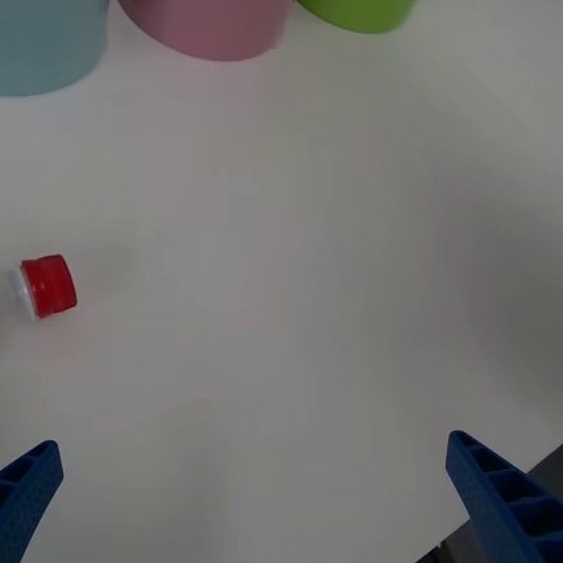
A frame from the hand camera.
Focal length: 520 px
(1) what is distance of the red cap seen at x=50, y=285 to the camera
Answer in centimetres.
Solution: ~26.0 centimetres
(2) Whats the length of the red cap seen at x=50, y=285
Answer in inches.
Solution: ~1.1 inches
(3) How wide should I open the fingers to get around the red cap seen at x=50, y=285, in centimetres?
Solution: ~2.0 centimetres
